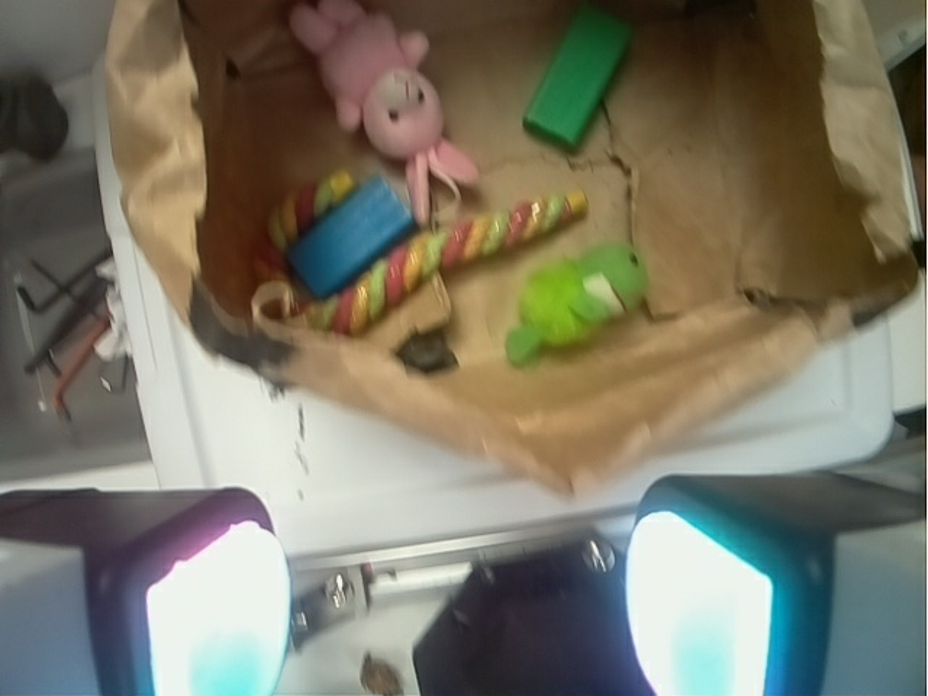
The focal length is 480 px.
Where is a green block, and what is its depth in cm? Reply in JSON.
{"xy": [577, 76], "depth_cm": 22.0}
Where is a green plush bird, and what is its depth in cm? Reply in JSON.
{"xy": [577, 297], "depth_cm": 20.8}
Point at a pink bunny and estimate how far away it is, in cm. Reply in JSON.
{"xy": [386, 89], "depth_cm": 19.8}
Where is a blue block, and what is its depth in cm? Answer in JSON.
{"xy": [350, 235], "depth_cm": 22.4}
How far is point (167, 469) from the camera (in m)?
0.248
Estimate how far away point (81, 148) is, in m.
0.245
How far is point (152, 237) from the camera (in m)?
0.119
